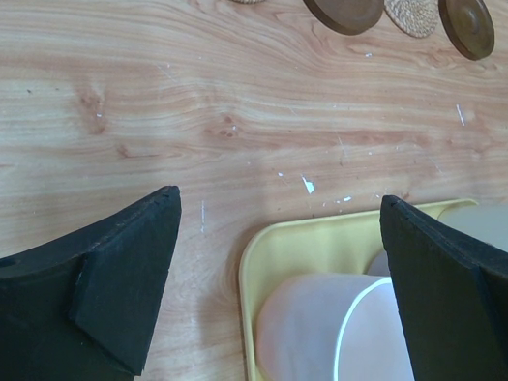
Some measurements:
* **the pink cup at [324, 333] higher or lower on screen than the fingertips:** lower
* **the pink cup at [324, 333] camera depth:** 19.3 centimeters
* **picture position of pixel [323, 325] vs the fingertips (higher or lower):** lower
